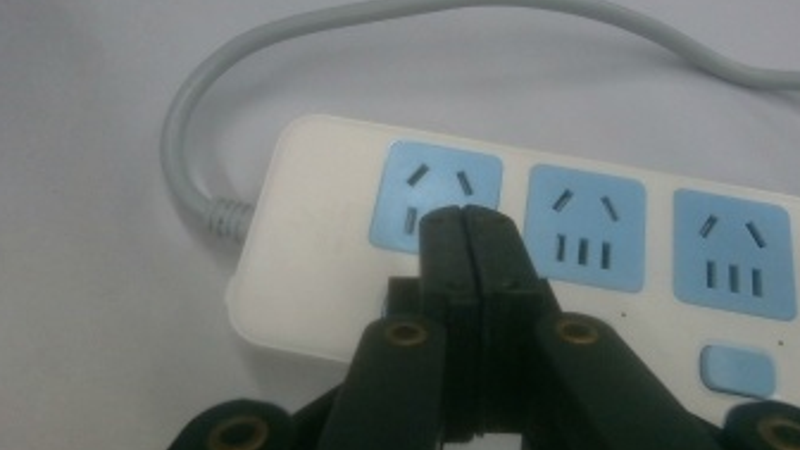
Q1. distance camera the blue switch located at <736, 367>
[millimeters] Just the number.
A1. 133

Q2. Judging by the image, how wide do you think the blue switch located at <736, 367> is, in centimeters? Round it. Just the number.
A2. 1

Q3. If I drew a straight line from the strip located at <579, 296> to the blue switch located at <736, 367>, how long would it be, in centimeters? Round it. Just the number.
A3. 4

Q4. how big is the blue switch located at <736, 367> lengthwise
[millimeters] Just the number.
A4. 20

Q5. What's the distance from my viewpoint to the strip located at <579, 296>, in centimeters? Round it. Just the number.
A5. 14

